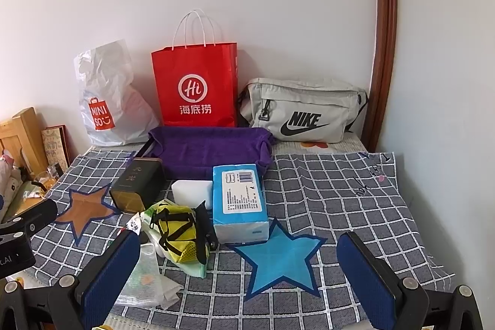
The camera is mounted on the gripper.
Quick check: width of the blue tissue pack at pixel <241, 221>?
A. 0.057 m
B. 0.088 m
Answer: B
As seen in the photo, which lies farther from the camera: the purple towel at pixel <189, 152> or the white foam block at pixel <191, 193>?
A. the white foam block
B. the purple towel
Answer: B
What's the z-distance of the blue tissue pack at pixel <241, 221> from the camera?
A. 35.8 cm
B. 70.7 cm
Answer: A
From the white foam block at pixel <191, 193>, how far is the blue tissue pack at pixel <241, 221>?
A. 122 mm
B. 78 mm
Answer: A
